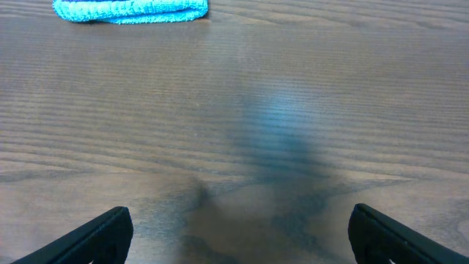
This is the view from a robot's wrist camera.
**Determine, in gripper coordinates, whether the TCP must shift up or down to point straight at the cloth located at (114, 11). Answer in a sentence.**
To aim directly at the cloth located at (114, 11), the end effector must shift, in its own frame, up.

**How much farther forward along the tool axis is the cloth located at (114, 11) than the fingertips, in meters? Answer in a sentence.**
Along the tool axis, the cloth located at (114, 11) sits beyond the tool tip by 0.211 m.

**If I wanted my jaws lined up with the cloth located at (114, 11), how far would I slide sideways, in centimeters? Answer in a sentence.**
I need to move sideways to line up with the cloth located at (114, 11), and the move is 12.9 cm to the left.

